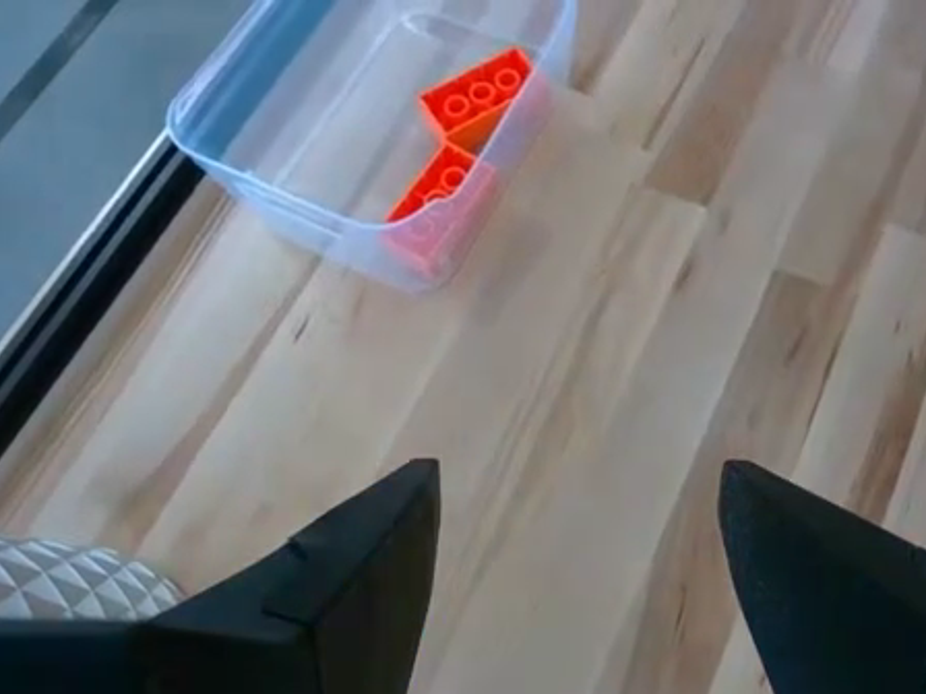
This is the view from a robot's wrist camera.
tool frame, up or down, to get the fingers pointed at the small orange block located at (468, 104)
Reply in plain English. To aim directly at the small orange block located at (468, 104), the end effector must shift, in its own frame, up.
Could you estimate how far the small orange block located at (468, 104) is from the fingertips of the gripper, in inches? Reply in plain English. Straight-line range from the fingertips to the small orange block located at (468, 104): 12.0 in.
